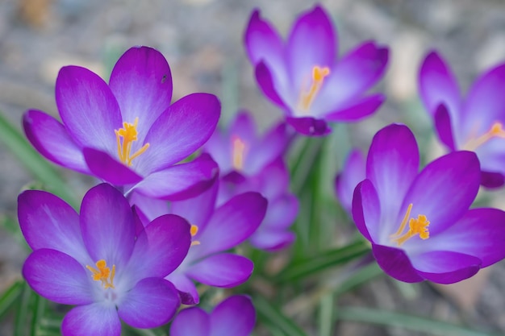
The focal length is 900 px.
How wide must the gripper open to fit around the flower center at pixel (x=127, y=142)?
~1.0 centimeters
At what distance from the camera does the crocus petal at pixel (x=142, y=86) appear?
~29.5 centimeters
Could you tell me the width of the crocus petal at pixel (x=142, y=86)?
~2.0 centimeters
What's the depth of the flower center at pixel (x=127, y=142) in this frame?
~29.3 centimeters
